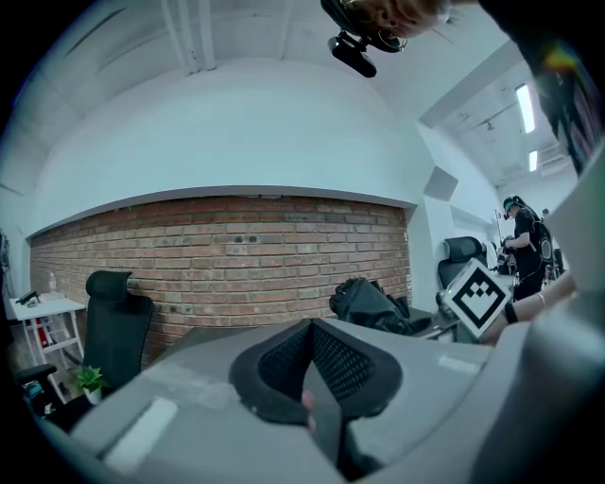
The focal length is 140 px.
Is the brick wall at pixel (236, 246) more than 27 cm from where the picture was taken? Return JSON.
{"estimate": true}
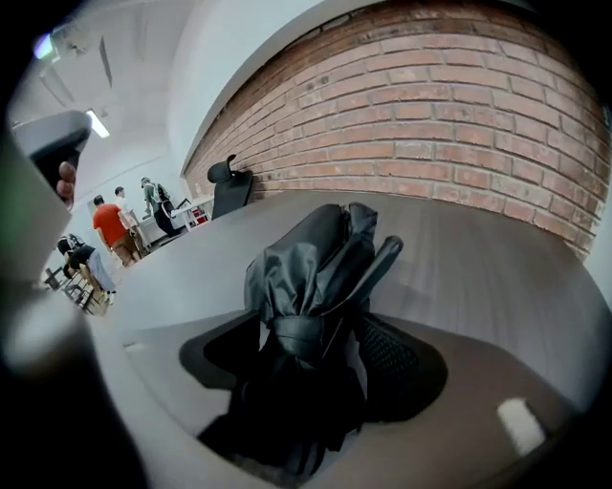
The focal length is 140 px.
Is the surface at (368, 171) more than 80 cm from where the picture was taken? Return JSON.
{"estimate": false}
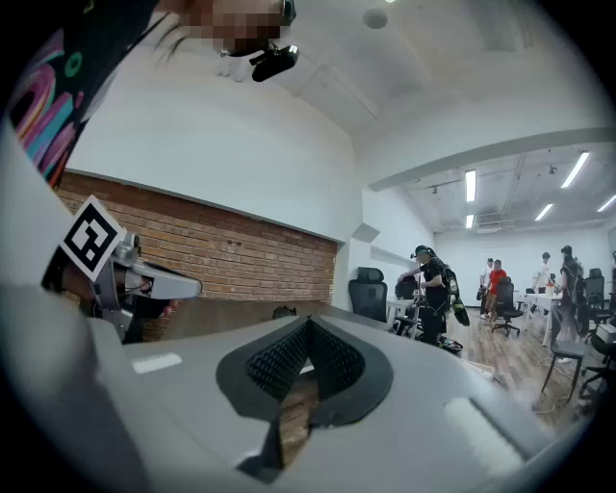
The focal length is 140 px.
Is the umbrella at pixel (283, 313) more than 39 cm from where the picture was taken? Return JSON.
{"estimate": true}
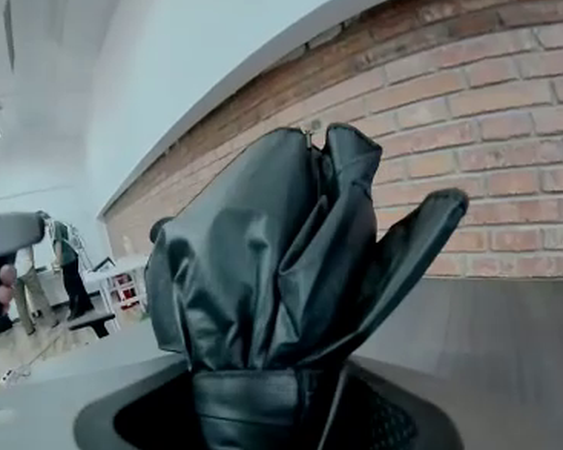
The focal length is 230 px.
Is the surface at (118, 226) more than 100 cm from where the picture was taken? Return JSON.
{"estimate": true}
